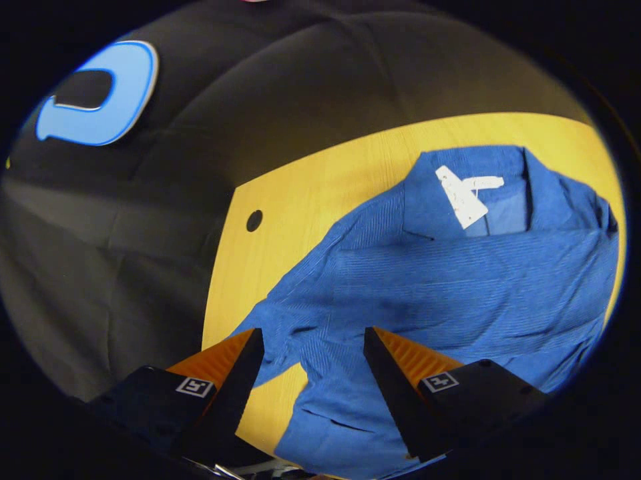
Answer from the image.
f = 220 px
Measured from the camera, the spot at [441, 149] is 10.2 inches away.
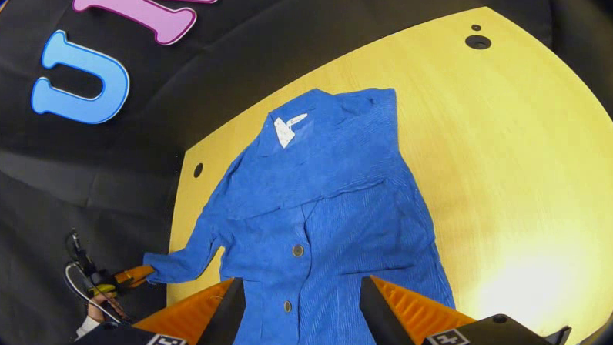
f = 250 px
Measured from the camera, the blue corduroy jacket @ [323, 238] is 15.0 inches away.
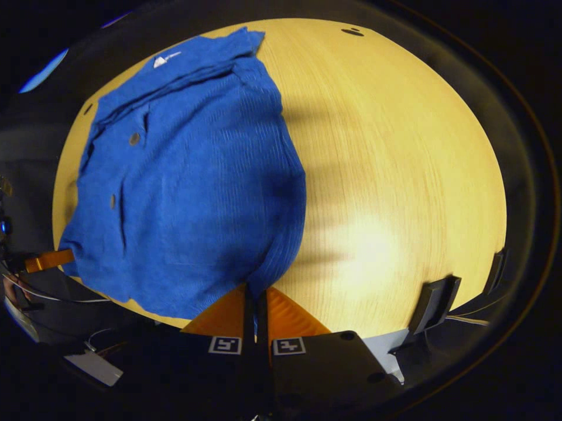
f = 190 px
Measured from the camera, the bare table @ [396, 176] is 6.2 inches away.
